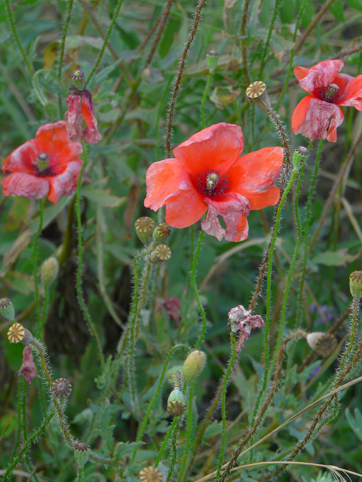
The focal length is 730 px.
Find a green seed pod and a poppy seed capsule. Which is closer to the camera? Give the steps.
Green seed pod: pixel (193, 365), depth ≈ 34.0 cm
Poppy seed capsule: pixel (322, 343), depth ≈ 40.1 cm
Depths: 34.0 < 40.1
Answer: green seed pod
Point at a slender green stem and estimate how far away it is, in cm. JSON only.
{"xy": [79, 260], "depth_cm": 40.5}
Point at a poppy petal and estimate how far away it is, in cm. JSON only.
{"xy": [211, 149], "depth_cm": 37.0}
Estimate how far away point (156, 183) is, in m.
0.352
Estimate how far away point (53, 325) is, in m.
0.551
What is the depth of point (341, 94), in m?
0.400
